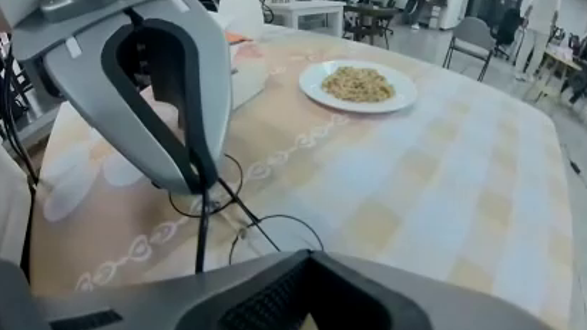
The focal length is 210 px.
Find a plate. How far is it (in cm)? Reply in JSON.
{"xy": [315, 74], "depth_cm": 28.9}
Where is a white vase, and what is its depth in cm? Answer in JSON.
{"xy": [240, 3], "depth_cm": 39.9}
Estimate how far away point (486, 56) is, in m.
1.933
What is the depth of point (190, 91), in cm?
9.4
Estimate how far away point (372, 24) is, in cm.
274.8
